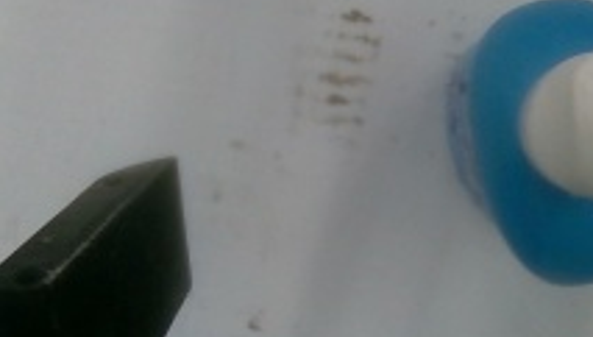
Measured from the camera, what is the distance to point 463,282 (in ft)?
1.058

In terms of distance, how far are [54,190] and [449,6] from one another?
24.6cm

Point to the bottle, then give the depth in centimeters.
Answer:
(569, 157), 12.8 centimeters

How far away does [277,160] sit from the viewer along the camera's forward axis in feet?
1.108

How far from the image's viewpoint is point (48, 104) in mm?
362

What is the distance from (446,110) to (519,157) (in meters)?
0.175

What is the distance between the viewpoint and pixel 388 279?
0.331 meters

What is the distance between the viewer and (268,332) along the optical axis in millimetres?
347

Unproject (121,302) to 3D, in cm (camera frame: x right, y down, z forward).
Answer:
(-2.4, 1.9, 8.7)

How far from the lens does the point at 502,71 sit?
5.98 inches

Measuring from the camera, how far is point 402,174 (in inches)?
12.77

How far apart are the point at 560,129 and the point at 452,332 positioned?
224 millimetres

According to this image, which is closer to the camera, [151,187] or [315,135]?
[151,187]

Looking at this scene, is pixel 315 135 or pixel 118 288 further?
pixel 315 135

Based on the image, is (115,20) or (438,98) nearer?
(438,98)

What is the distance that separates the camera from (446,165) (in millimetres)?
319

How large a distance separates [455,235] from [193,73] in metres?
0.169

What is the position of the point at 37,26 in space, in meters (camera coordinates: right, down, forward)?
(-0.145, -0.080, 0.359)
